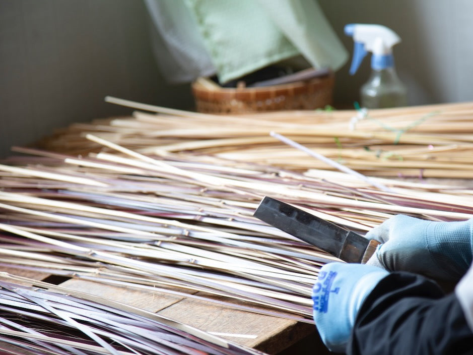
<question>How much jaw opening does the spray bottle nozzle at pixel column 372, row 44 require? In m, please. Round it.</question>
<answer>0.1 meters.</answer>
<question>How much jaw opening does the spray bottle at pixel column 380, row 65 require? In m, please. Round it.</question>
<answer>0.1 meters.</answer>
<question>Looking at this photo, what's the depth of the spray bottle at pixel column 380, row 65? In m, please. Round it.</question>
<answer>1.9 meters.</answer>
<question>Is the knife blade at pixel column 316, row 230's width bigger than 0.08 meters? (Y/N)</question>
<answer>N.</answer>
